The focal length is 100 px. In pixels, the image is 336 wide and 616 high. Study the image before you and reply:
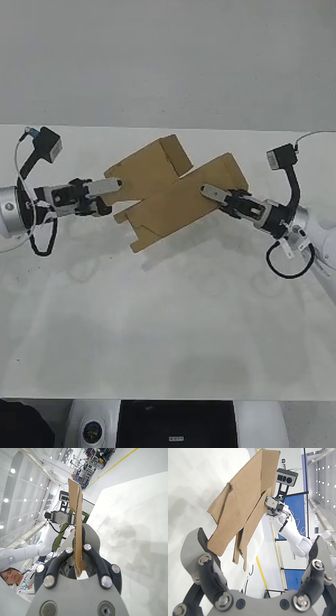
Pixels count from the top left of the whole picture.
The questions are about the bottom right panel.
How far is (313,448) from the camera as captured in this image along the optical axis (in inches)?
132.63

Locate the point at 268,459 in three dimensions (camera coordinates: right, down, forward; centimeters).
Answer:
(2.5, -10.8, 14.7)

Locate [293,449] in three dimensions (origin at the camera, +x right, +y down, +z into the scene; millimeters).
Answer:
(979, -1988, 2291)

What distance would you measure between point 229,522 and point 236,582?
1.245 ft

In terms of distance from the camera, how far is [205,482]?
302 millimetres

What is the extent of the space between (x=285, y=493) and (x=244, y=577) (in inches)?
16.07

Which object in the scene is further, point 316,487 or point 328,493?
point 316,487

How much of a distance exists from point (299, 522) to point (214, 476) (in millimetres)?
3078

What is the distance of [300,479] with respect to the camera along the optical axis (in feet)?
8.174

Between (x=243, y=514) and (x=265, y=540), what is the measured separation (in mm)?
2635

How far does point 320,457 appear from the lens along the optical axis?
4.488 meters

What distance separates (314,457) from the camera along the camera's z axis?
14.650 feet

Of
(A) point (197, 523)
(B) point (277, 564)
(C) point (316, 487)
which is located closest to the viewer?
(A) point (197, 523)

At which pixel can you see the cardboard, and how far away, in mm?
(239, 507), 135 mm

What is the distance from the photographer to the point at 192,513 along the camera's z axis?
0.265m

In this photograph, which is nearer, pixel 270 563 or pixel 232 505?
pixel 232 505

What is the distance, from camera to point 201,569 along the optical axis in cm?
7.7

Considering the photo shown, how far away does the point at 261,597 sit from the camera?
2.161 m
